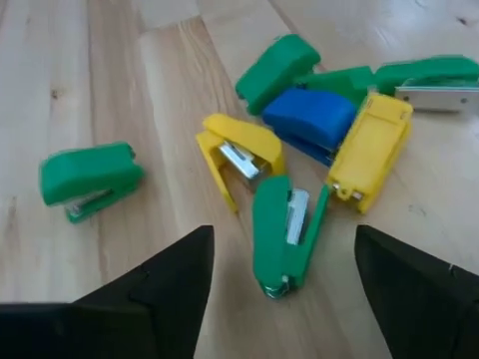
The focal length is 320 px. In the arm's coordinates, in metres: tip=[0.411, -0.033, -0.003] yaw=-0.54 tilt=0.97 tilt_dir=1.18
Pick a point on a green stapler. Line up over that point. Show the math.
Green stapler: pixel (279, 234)
Going straight down, the gripper lands at: (287, 238)
Gap right in the image ≈ -0.002 m
Gap up in the image ≈ -0.002 m
Image right, in the arm's axes = (cos(yaw), sin(yaw)) = (cos(-0.54), sin(-0.54)) = (0.858, -0.514)
Image up, in the arm's axes = (-sin(yaw), cos(yaw)) = (0.514, 0.858)
Move = gap right × image right + gap up × image up = -0.002 × (0.858, -0.514) + (-0.002) × (0.514, 0.858) = (-0.003, -0.001) m
New position = tip + move = (0.411, -0.033) + (-0.003, -0.001) = (0.408, -0.034) m
Length of the move = √((-0.003)² + (-0.001)²) = 0.003 m
Already lined up (within 0.02 m)? 0.003 < 0.02, so yes
